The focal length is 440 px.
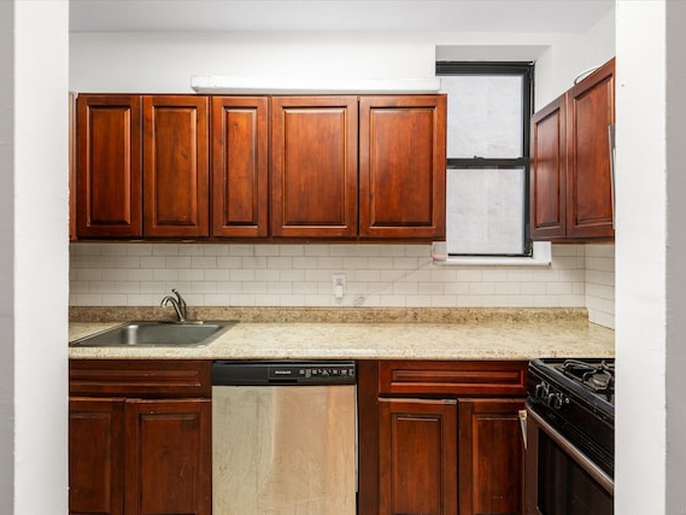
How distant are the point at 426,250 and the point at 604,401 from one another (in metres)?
1.41

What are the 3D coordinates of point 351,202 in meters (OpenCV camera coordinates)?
(0.04, -0.28, 2.18)

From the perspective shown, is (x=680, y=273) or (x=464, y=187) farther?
(x=464, y=187)

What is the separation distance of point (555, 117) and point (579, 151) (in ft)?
0.95

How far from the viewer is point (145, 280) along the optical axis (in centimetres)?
253

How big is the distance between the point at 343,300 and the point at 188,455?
44.1 inches

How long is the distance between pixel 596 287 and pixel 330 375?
1601mm

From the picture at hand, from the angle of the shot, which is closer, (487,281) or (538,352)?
(538,352)

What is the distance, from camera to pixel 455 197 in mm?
2734

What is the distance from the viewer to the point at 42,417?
57 cm

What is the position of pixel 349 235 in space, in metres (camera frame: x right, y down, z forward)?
(0.03, -0.11, 2.19)

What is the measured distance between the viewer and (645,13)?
0.58 meters

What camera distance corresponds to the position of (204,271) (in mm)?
2532

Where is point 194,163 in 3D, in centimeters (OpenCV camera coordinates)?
(-73, -47, 215)

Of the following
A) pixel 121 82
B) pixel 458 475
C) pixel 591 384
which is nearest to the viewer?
pixel 591 384

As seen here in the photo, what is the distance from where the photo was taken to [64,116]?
626mm

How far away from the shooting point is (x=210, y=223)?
85.7 inches

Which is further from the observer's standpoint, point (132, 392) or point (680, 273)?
point (132, 392)

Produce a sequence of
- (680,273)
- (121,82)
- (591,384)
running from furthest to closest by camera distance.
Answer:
(121,82), (591,384), (680,273)

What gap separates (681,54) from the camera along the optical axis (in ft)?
1.80

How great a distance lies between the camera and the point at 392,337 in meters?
2.17

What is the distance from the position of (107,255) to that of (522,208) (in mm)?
2509

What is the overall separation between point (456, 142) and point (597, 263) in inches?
41.5
